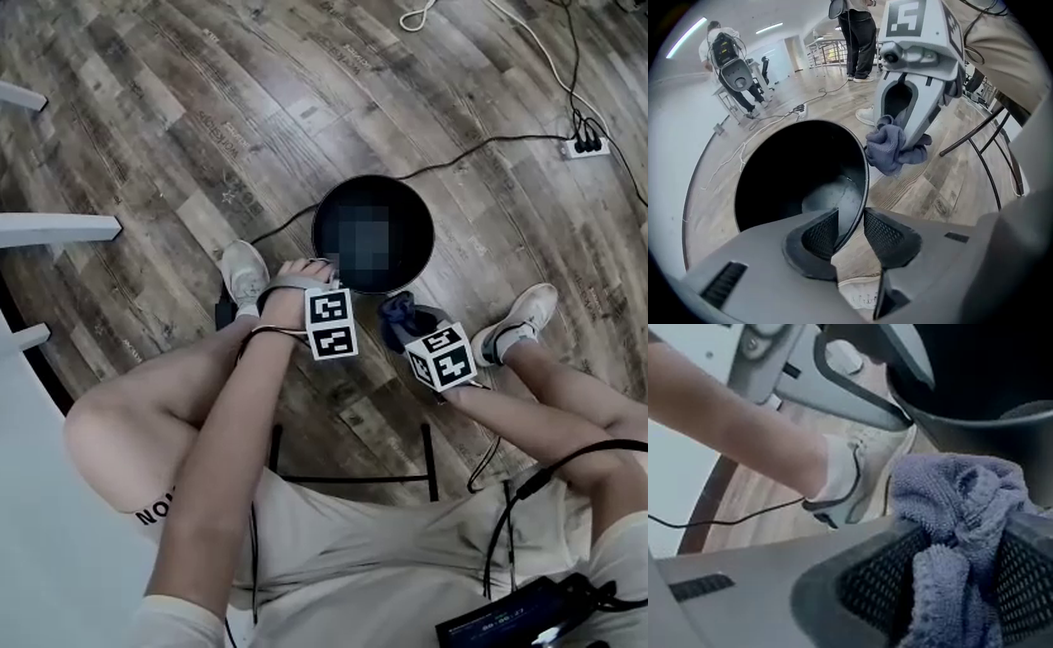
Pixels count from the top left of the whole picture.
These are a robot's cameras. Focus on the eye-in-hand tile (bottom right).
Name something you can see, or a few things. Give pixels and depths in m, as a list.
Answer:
- bunched blue-grey cloth [955,505]: 0.098 m

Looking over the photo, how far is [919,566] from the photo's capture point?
0.09 meters

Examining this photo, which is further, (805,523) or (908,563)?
(805,523)

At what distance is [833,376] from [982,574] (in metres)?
0.15

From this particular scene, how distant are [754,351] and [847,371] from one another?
31.23 inches

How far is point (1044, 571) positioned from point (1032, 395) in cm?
26.3

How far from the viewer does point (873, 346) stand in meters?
0.17

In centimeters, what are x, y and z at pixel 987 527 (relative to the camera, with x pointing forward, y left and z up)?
(8.5, -5.1, -2.0)

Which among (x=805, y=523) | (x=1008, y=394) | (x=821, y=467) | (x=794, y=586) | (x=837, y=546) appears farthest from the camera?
(x=805, y=523)

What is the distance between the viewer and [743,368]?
5.43 inches

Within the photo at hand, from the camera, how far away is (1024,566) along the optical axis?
0.07 meters

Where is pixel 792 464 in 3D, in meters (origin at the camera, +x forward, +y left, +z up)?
(0.359, 0.081, 0.028)

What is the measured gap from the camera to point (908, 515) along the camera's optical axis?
0.11 metres

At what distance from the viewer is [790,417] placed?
98.4 centimetres

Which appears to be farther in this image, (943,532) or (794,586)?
(943,532)

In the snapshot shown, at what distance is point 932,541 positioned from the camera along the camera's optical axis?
4.22 inches

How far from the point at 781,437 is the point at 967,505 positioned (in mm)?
299

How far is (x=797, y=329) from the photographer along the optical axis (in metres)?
0.13
